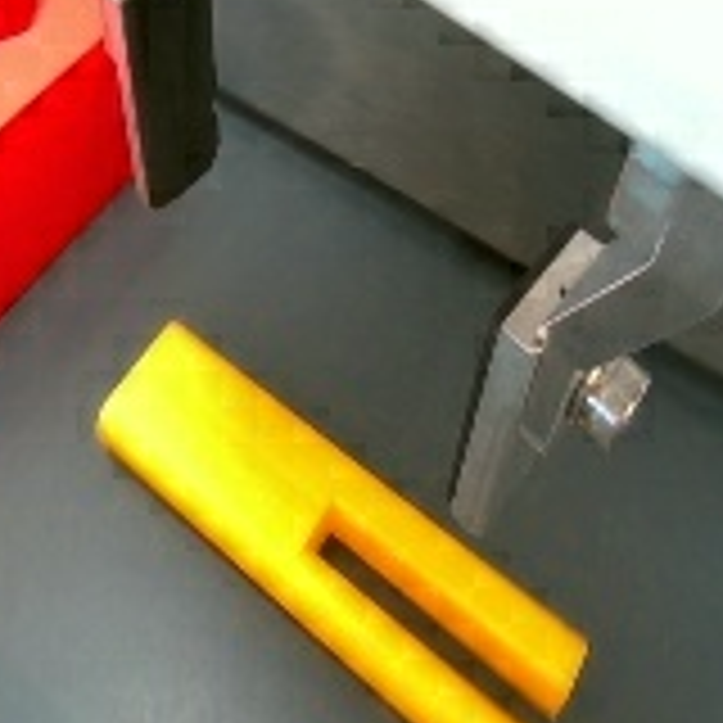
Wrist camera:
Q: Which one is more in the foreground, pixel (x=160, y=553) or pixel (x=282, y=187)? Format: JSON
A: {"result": "pixel (x=160, y=553)"}
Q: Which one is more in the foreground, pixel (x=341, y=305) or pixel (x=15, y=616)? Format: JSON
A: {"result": "pixel (x=15, y=616)"}
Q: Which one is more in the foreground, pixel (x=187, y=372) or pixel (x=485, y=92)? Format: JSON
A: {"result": "pixel (x=187, y=372)"}
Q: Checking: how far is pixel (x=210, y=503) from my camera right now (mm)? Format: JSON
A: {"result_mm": 204}
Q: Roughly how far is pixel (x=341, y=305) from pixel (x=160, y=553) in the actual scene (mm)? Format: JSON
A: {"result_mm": 97}
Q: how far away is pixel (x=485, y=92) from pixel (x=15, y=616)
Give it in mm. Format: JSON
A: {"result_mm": 210}
